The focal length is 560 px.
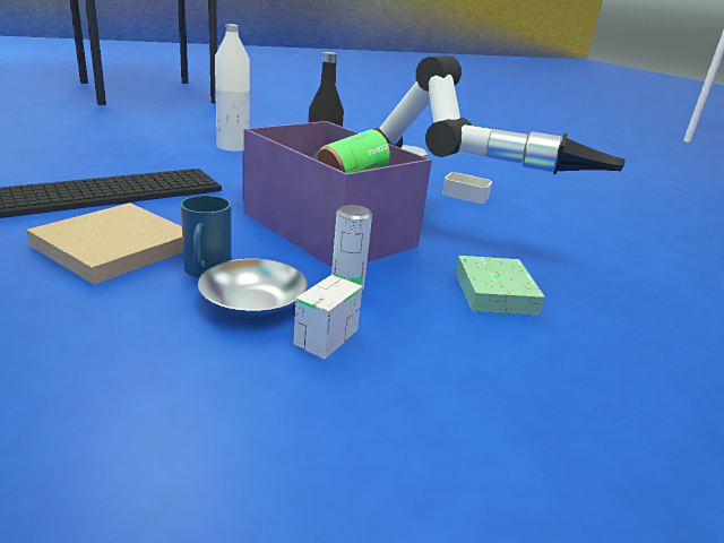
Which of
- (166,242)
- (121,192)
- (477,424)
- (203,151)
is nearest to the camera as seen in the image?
(477,424)

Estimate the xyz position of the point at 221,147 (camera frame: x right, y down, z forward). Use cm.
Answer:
(-38.3, -33.7, 150.8)

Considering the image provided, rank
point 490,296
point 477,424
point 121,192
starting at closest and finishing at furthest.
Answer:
point 477,424, point 490,296, point 121,192

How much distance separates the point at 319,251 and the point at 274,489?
1.629 ft

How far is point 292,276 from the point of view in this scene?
2.793 ft

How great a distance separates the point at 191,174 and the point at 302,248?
0.413m

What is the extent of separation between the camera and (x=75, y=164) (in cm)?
128.4

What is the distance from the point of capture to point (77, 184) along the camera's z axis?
1.126 m

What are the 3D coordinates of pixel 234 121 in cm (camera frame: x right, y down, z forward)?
(-33.7, -39.7, 147.1)

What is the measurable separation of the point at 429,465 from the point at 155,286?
0.495 meters

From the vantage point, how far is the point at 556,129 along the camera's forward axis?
7.210ft

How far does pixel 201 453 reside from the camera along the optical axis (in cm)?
55.8

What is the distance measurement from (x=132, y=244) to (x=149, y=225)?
0.080 metres

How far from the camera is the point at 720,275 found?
1078mm

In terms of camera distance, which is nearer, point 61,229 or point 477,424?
point 477,424

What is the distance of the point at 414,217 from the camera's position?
1.017m

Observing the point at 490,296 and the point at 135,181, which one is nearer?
the point at 490,296

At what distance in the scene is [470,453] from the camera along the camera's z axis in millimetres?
594

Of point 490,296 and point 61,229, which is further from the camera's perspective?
point 61,229

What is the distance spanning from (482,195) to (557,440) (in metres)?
0.779

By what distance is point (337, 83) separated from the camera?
8.823 feet

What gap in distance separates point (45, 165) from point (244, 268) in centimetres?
70.5

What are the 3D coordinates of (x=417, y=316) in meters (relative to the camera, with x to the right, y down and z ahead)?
(0.084, 0.067, 0.833)
